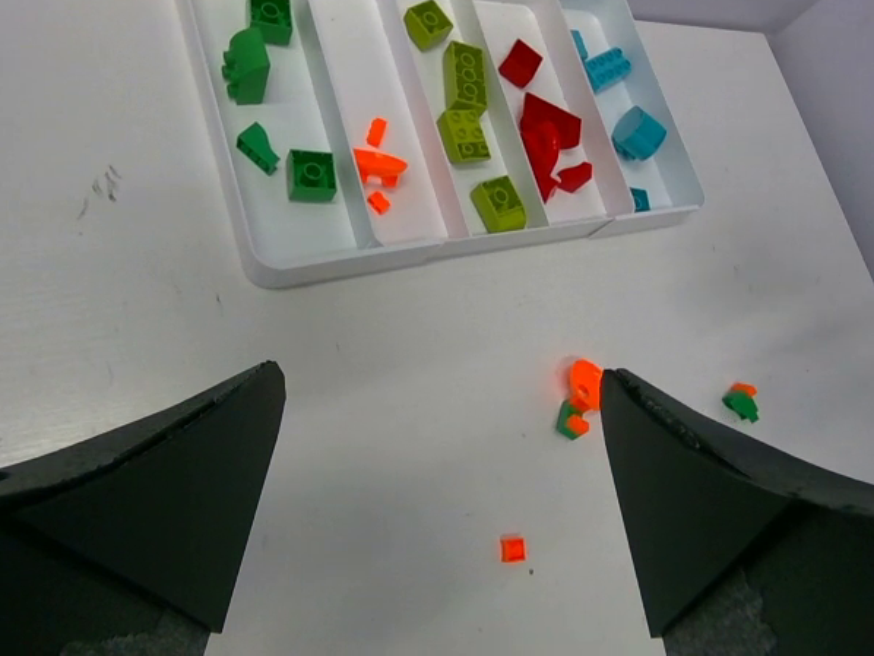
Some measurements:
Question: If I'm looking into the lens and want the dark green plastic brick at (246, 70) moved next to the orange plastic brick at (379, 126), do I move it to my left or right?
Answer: left

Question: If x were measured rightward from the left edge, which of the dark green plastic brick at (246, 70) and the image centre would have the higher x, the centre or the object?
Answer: the centre

